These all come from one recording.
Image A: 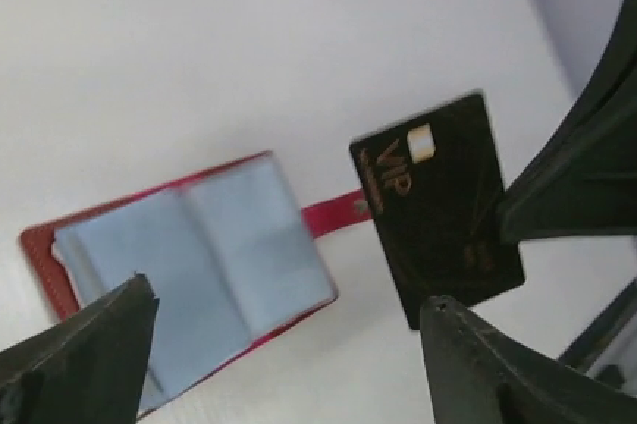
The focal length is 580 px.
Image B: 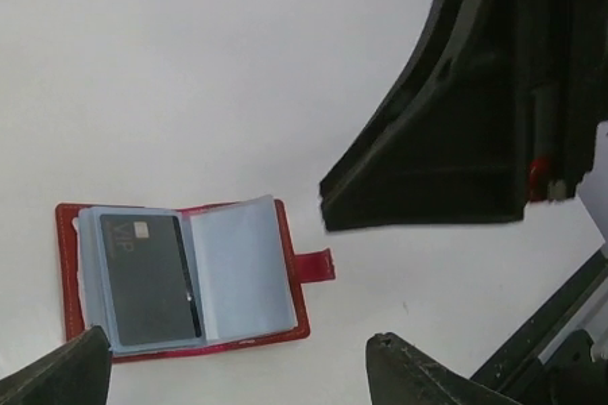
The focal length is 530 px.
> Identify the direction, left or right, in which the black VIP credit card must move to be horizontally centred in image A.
left
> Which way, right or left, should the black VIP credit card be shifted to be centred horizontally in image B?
right
